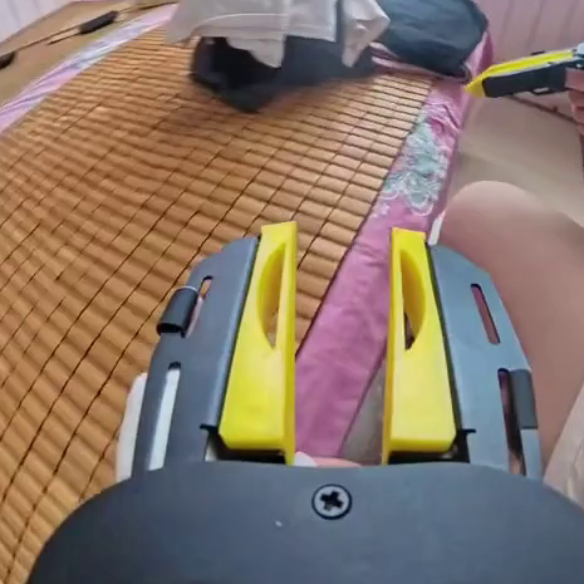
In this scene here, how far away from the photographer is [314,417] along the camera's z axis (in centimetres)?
38.9

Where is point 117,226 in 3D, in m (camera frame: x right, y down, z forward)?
(-0.274, -0.090, 0.514)

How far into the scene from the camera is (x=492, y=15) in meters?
1.199

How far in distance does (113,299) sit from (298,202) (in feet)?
0.954

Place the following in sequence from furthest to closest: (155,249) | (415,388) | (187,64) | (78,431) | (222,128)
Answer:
(187,64) > (222,128) > (155,249) > (78,431) > (415,388)

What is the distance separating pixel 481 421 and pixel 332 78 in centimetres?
76.6

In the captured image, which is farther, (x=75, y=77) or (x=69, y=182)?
(x=75, y=77)

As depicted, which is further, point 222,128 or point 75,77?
point 75,77

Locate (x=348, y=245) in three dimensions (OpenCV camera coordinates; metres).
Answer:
(0.074, -0.061, 0.460)

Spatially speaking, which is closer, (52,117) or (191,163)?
(191,163)

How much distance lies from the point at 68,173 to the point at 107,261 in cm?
27.0

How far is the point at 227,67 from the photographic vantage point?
62.9 cm

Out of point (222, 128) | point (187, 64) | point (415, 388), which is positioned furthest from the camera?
point (187, 64)

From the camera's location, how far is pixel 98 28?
3.437ft

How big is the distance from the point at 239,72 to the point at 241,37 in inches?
3.81

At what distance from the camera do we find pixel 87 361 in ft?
1.351

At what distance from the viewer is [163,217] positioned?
1.687 feet

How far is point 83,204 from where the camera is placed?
0.549 meters

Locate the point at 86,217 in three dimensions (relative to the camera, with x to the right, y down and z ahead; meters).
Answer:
(-0.345, -0.107, 0.532)

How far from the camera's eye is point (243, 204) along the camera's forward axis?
1.672ft

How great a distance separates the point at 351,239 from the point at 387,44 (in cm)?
54.2

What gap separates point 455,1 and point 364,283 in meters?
0.876

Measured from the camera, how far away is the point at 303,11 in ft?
1.749
